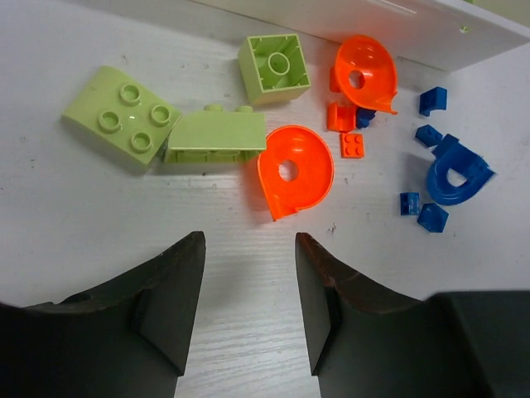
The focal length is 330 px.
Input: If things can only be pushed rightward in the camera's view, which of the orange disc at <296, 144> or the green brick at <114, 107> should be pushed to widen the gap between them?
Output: the orange disc
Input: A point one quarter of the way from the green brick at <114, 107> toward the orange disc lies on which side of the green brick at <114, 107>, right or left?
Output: right
